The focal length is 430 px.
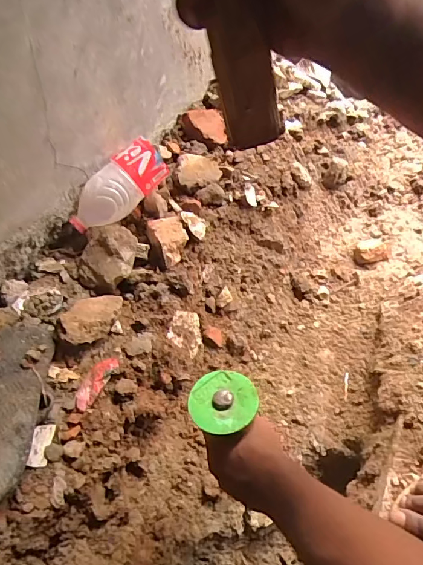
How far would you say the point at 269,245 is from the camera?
937 millimetres

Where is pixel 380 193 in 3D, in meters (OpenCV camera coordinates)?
(0.475, -0.251, 1.205)

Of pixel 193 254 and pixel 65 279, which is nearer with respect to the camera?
pixel 65 279

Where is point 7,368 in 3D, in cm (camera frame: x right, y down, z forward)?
(-27.6, 11.6, 57.9)

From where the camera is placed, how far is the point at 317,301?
0.902 meters

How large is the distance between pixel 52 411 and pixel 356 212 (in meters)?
0.919

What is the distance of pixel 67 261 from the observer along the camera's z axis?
787 millimetres

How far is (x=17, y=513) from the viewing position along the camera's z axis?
0.500 m

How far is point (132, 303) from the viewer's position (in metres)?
0.729

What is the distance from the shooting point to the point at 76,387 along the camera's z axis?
0.598 metres

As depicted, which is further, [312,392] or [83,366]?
[312,392]

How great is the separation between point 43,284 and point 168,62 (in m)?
0.537

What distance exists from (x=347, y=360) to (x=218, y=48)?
0.654m

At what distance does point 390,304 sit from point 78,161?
0.633m

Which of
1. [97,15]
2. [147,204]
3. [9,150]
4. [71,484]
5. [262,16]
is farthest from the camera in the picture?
[147,204]

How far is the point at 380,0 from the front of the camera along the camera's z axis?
0.234 m

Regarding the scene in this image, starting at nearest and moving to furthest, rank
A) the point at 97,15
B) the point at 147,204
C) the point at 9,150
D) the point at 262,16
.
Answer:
the point at 262,16
the point at 9,150
the point at 97,15
the point at 147,204

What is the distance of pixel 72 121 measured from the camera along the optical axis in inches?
28.16

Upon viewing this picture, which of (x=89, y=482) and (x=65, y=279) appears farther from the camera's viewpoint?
(x=65, y=279)

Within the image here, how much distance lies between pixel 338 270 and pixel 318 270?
0.179ft

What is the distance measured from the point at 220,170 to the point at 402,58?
0.688 m

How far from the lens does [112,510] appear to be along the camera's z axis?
553 mm

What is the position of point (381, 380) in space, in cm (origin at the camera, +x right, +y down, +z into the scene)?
(27.0, 15.6, 68.1)
